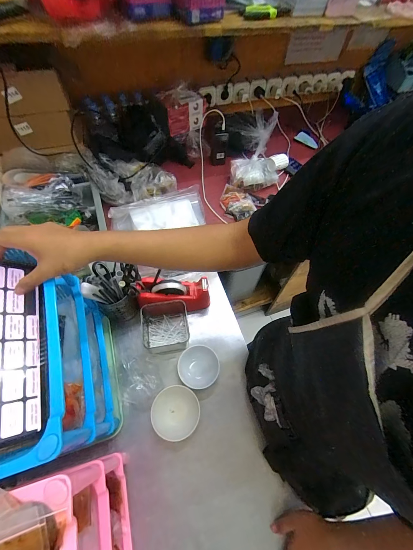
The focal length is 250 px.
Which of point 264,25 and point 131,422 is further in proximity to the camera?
point 264,25

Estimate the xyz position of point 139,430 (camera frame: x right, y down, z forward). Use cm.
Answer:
(-15.6, 36.1, 56.8)

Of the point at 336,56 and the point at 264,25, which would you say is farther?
the point at 336,56

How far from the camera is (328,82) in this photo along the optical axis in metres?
1.175

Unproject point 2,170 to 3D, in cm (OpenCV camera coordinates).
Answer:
(-61.3, -31.5, 73.6)

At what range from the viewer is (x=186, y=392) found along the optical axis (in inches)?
23.20

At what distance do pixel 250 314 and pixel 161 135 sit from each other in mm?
1035

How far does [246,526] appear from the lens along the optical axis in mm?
491

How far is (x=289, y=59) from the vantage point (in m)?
1.130

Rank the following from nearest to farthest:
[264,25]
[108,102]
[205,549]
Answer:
[205,549] < [264,25] < [108,102]

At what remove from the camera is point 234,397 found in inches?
24.20

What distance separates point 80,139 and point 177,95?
40.8 centimetres

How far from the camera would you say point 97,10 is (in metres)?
0.566

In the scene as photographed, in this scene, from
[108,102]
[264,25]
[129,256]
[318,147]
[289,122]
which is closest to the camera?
[129,256]

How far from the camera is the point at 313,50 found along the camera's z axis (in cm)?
110.7

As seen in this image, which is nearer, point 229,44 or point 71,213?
point 71,213

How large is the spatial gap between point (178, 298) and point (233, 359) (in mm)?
221

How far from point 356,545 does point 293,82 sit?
1513mm

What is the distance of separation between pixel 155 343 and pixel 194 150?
78.5 cm

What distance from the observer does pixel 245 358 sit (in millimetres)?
662

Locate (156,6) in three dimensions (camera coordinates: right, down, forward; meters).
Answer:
(-0.120, -0.650, 0.592)

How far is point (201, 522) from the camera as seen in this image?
0.491 metres

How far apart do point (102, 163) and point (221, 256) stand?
26.42 inches
